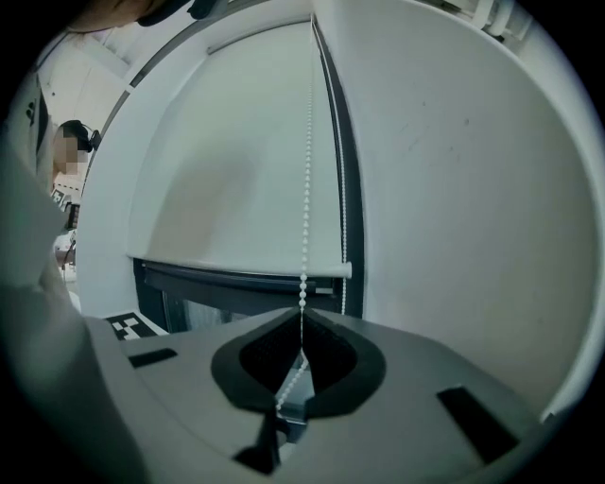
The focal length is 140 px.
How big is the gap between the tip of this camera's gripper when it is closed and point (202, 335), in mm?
67

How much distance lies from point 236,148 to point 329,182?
190 millimetres

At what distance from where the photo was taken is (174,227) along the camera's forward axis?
9.99 inches

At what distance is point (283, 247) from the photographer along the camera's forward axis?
21.2cm

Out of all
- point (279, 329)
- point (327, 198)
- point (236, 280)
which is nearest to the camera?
point (279, 329)

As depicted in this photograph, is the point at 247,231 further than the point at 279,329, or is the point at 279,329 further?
the point at 247,231

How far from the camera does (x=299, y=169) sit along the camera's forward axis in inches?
8.39

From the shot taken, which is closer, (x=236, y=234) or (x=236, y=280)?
(x=236, y=234)

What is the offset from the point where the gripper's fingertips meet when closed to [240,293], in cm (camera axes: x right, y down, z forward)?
(-13.5, 6.9, 19.3)

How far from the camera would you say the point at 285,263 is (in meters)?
0.211

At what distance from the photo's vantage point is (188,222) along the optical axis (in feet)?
0.799

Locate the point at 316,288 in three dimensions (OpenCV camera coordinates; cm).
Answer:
(2.5, 9.1, 25.7)

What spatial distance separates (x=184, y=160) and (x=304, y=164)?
0.985ft

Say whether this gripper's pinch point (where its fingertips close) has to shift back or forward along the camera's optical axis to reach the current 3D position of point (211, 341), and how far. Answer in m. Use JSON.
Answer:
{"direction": "back", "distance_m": 0.054}

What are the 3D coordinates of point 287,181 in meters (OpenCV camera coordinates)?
(-0.024, -0.090, 0.214)

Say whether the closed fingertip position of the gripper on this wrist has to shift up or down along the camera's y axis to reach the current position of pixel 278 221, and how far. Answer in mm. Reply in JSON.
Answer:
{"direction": "up", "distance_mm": 80}

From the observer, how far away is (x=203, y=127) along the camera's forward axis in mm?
261

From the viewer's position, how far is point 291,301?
277mm

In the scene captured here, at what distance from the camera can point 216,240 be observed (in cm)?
23.0

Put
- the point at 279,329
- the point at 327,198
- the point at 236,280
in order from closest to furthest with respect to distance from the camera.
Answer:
the point at 279,329, the point at 327,198, the point at 236,280

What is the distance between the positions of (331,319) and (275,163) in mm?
233

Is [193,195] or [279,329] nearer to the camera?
[279,329]

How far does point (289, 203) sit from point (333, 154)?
4.47 inches

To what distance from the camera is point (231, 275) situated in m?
0.302

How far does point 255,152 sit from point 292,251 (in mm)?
188

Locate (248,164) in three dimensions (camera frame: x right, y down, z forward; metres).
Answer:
(-0.097, -0.132, 0.227)

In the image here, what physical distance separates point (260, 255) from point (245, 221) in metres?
0.060
